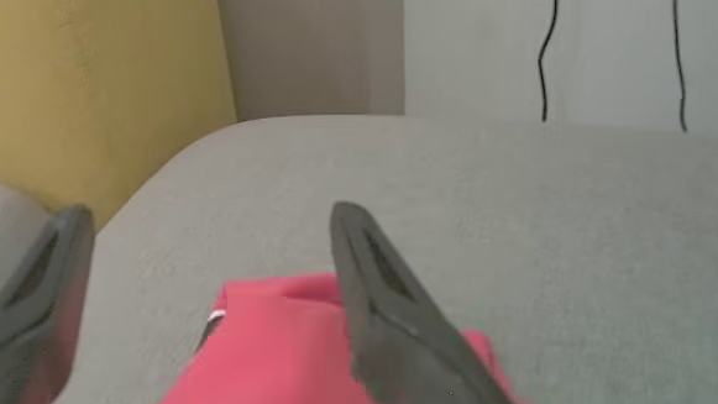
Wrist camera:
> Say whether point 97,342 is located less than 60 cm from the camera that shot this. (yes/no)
Yes
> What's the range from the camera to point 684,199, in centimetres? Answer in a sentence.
From where the picture was taken, point 684,199 is about 43.0 cm away.
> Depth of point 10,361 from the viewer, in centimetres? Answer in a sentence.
The depth of point 10,361 is 6.7 cm.
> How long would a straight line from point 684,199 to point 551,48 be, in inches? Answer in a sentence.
The real-world distance between point 684,199 and point 551,48 is approximately 25.2 in.
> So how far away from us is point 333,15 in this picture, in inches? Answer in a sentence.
Along the camera's viewing axis, point 333,15 is 31.1 in out.
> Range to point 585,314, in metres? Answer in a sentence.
The z-distance from the camera to point 585,314 is 0.343 m.
